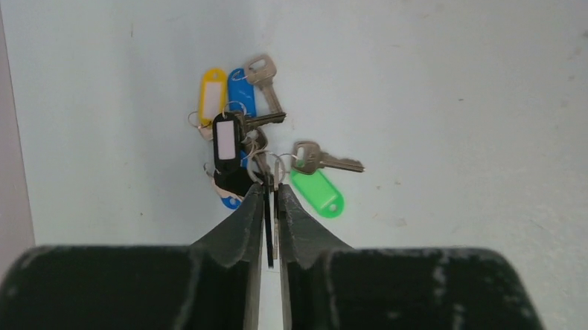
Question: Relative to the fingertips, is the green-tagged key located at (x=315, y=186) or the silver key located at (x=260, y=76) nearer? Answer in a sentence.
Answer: The green-tagged key is nearest.

